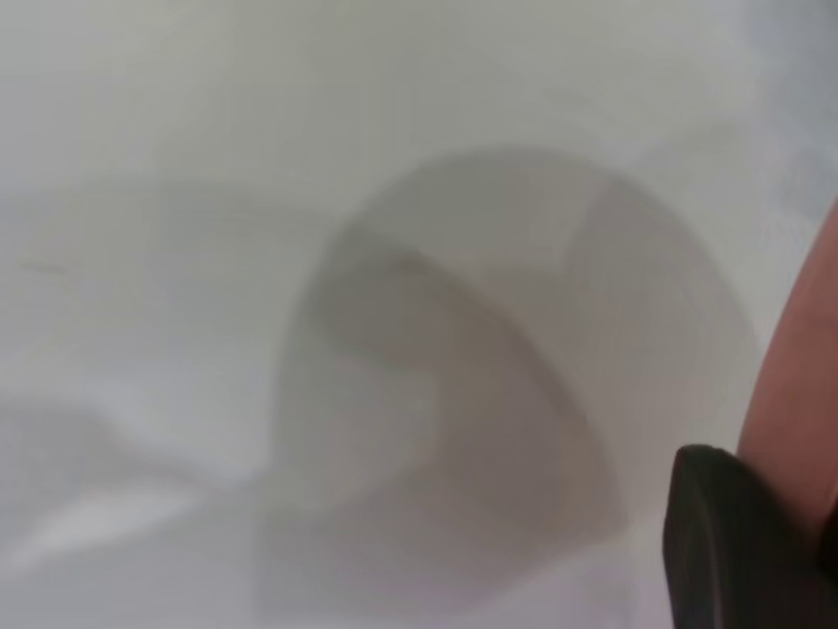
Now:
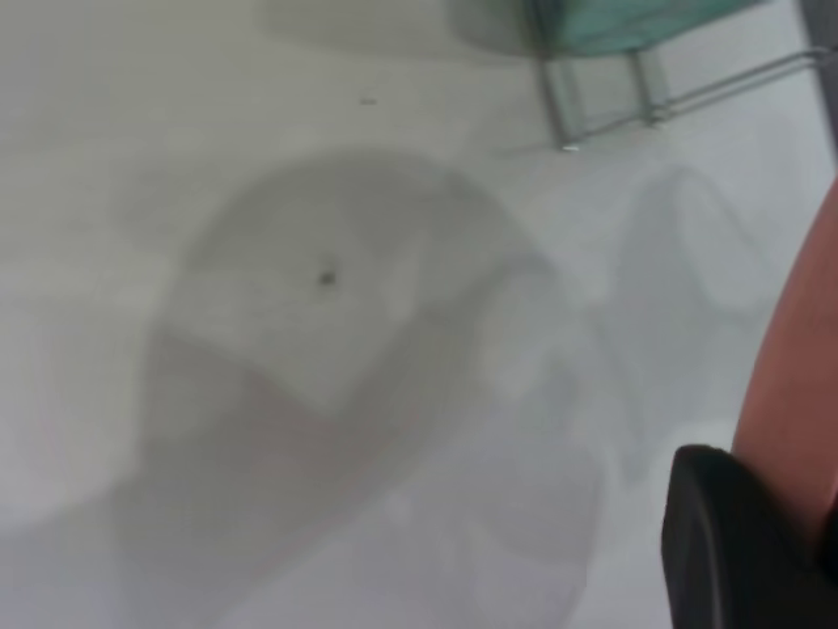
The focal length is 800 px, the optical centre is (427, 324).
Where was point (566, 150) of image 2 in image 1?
out of view
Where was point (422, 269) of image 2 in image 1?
out of view
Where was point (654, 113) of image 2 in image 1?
out of view
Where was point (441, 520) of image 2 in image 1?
out of view
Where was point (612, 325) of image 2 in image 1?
out of view
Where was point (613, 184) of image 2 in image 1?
out of view
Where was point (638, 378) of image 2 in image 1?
out of view
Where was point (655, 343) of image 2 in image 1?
out of view
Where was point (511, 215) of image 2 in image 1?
out of view
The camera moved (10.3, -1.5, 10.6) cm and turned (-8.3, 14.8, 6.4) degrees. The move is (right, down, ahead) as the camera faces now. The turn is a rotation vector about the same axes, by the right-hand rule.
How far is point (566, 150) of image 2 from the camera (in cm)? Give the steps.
Same point in image 1: out of view, so can't triangulate
Depth ~ 36.7 cm
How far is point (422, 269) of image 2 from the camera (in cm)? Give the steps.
Same point in image 1: out of view, so can't triangulate
Depth ~ 28.7 cm
